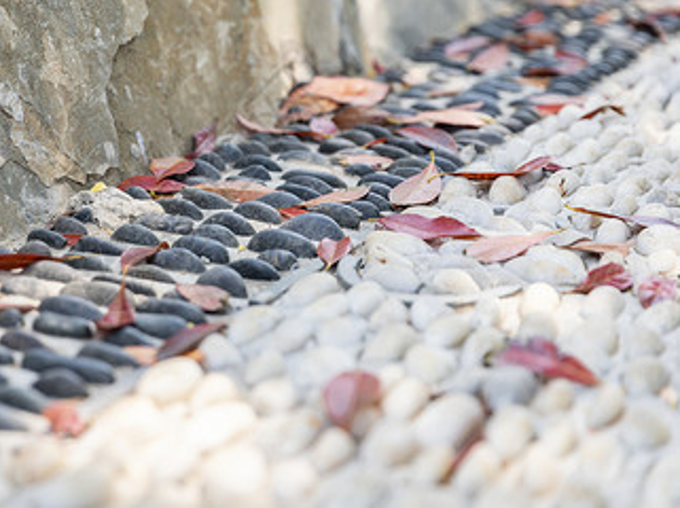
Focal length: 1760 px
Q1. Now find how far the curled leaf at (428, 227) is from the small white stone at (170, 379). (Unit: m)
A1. 0.261m

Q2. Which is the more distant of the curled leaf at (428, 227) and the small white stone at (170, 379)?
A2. The curled leaf

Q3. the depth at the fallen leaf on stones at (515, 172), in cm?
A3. 116.4cm

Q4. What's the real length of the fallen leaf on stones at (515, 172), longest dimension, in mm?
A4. 75mm

